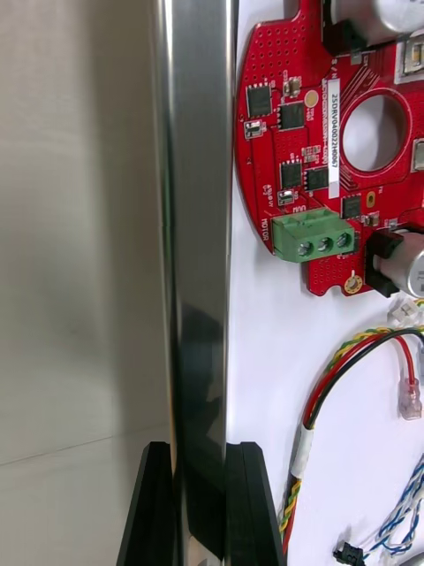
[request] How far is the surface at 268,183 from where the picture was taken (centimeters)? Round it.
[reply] Maybe 11 cm.
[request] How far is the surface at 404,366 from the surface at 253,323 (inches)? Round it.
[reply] Somewhere around 4 in.
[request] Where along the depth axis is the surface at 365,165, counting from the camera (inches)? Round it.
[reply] Roughly 5 in from the viewpoint.
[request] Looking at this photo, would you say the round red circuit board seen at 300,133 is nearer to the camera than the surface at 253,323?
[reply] yes
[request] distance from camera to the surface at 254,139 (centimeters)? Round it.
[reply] Estimated at 10 cm.
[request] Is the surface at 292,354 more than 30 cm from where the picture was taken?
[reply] no
